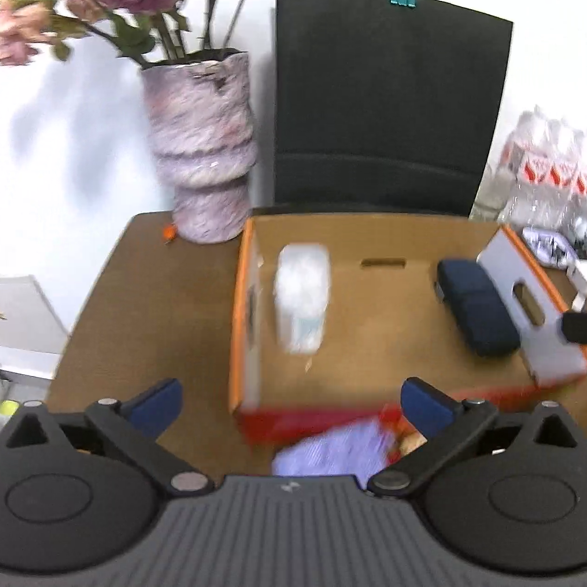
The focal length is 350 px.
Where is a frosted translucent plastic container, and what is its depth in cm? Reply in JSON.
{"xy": [303, 266], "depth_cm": 29.7}
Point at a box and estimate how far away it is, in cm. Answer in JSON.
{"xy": [390, 331], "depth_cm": 35.1}
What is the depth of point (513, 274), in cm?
35.6
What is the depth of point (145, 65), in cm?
28.0
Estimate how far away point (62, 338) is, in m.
0.805
